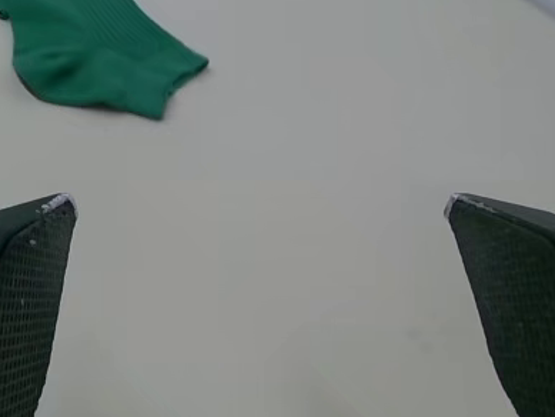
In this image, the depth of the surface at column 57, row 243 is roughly 9.1 cm.
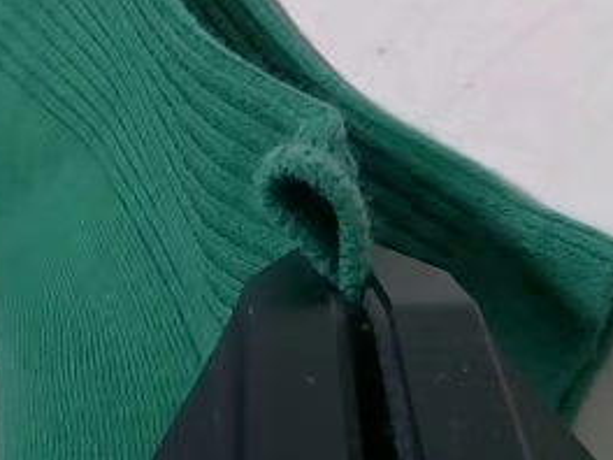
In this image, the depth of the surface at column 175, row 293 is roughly 13.5 cm.
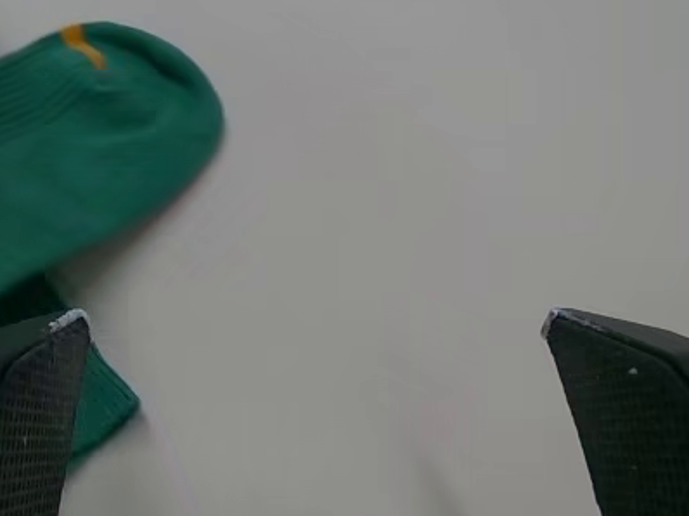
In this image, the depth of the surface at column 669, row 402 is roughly 7.7 cm.
